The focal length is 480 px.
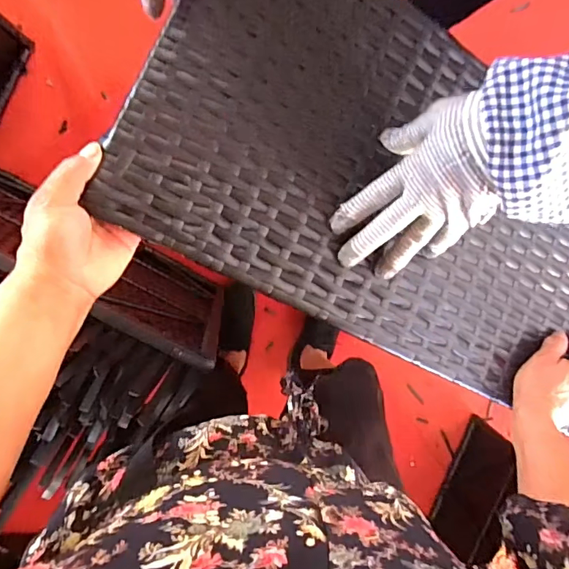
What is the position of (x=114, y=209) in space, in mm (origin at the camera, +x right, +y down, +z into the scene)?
(-125, -56, 353)

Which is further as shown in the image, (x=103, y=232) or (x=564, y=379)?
(x=564, y=379)

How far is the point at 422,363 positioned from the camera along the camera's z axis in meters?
0.47

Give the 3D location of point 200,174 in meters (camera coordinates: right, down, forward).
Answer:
(-0.065, -0.087, 0.373)

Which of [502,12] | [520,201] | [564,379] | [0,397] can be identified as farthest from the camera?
[502,12]

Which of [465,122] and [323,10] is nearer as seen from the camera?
[465,122]

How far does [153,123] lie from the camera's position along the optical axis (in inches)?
14.10

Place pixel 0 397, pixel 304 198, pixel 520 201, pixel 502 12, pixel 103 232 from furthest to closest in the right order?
pixel 502 12
pixel 304 198
pixel 103 232
pixel 520 201
pixel 0 397

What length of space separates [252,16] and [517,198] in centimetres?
24.7

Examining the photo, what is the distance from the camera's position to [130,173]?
355mm

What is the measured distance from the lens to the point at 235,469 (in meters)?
0.31

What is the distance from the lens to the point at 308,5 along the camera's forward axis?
39.2 cm

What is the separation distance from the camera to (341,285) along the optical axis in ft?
1.40

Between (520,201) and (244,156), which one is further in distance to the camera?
(244,156)

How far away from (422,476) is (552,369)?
35.83 inches

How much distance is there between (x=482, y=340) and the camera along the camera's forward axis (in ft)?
1.62

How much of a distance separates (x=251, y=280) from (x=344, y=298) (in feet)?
0.29

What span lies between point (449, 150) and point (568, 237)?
0.869 feet

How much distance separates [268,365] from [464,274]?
803 mm

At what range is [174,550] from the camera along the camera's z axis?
219mm

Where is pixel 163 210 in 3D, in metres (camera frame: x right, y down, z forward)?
(-0.092, -0.057, 0.365)

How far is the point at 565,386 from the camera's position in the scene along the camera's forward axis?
0.47 meters

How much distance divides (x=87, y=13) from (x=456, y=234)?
1.06 m
